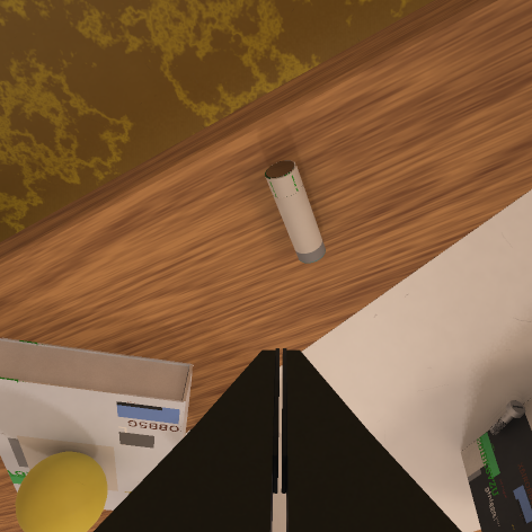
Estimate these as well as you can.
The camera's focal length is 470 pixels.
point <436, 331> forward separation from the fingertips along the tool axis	13.9cm
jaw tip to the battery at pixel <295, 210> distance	11.2cm
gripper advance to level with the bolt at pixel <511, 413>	14.1cm
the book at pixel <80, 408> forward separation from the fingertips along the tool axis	12.4cm
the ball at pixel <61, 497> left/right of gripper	Left
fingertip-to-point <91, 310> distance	20.4cm
